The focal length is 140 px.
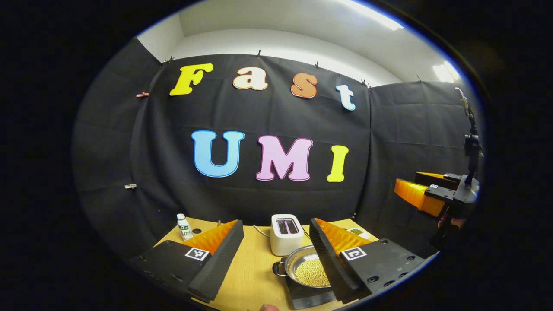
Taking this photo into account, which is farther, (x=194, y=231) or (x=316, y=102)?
(x=316, y=102)

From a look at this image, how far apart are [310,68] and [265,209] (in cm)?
125.4

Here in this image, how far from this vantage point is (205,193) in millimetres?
764

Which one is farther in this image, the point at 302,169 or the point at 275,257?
the point at 302,169

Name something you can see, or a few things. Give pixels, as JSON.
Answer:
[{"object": "flat black induction cooktop", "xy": [309, 297]}]

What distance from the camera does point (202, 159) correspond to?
0.754 m

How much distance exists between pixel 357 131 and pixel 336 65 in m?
0.746

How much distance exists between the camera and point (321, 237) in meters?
0.094

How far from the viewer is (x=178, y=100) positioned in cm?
71.3

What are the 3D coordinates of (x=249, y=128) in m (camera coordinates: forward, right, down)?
(0.800, -0.152, -0.202)

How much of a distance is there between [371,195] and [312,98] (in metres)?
0.974

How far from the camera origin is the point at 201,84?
73.7 centimetres

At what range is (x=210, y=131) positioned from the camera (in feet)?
2.491

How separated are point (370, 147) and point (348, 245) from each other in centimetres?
119.1

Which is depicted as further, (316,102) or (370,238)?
(316,102)

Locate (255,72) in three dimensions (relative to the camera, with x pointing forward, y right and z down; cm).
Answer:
(80.0, -13.7, -69.3)

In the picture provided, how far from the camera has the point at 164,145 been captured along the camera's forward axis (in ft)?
2.284

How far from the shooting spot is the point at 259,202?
32.81 inches
